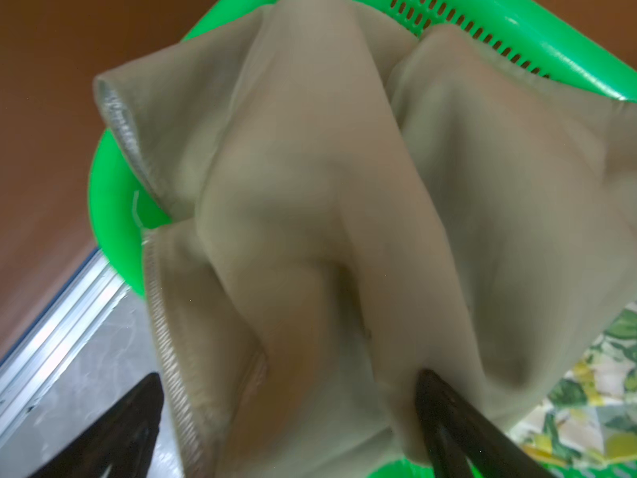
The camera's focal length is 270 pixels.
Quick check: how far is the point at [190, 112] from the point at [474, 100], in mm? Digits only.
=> 142
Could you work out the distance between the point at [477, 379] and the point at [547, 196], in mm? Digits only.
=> 84
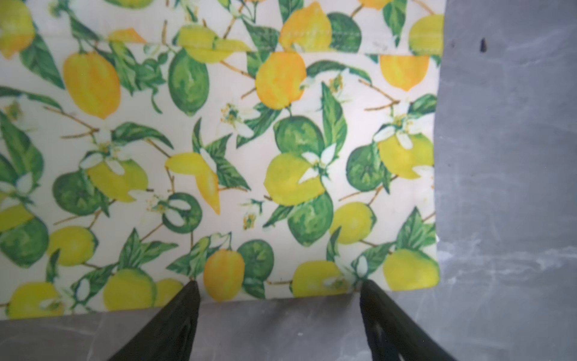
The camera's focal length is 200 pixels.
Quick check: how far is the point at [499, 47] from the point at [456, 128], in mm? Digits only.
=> 39
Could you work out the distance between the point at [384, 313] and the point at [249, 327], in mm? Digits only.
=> 68
